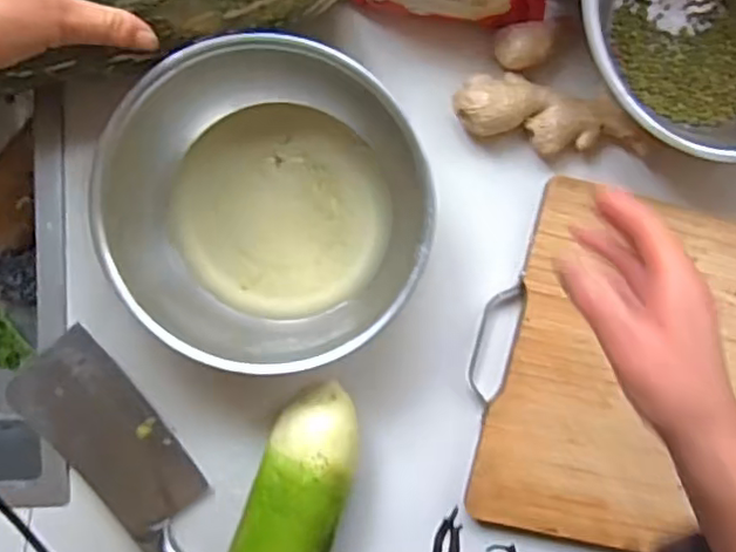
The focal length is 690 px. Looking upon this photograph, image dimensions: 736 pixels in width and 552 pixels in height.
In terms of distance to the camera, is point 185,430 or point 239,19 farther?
point 185,430

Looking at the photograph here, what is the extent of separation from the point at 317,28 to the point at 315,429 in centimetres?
31.2

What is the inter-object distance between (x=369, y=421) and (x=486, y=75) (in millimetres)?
291

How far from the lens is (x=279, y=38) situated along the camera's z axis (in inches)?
19.00

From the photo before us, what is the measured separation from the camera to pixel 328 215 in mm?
565

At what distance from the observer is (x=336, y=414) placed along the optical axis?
52.0 cm

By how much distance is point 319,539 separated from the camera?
51.2cm

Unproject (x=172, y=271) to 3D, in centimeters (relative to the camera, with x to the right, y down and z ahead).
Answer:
(-13.8, -0.3, 52.5)

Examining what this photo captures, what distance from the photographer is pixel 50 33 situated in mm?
402

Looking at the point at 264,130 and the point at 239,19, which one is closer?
the point at 239,19

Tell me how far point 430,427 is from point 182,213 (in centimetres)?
26.0

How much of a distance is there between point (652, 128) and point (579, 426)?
0.796ft

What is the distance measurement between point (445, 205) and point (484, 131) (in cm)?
6.8

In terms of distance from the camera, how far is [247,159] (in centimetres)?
56.4

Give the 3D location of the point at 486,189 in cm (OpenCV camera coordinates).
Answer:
(9.7, -7.0, 55.6)

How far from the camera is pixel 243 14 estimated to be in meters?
0.465

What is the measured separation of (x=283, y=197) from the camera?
567 mm

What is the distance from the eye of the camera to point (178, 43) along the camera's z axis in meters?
0.482

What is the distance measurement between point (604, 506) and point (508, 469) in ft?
0.289

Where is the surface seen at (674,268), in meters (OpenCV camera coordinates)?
(0.162, -0.004, 0.347)

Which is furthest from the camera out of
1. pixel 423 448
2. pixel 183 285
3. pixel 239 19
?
pixel 423 448

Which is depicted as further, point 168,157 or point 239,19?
point 168,157

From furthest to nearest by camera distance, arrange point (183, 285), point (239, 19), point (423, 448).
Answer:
1. point (423, 448)
2. point (183, 285)
3. point (239, 19)
